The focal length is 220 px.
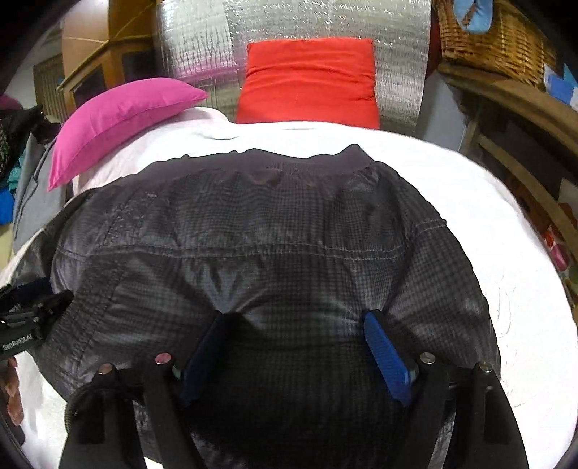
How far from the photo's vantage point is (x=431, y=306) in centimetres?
10.8

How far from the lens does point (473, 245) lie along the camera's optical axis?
193 mm

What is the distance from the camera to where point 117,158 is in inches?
14.29

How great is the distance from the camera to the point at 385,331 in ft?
0.298

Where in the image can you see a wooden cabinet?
(97, 61)

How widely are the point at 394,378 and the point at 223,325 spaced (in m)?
0.085

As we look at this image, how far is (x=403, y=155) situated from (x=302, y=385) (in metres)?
0.400

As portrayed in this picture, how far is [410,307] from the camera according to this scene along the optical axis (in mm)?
114

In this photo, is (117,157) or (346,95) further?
(346,95)

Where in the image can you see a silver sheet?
(202, 47)

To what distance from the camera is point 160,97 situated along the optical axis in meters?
0.308

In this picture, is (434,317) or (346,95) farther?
(346,95)

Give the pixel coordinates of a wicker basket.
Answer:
[495,39]

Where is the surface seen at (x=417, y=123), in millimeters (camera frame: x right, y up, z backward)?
(464, 482, -620)

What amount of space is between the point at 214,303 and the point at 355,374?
0.088 m

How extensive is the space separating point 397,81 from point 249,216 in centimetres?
74.9

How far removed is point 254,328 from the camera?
116mm

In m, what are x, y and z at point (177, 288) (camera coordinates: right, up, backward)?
(-0.073, -0.022, -0.128)

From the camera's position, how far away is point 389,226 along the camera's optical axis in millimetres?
149

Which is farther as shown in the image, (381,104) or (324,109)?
(381,104)
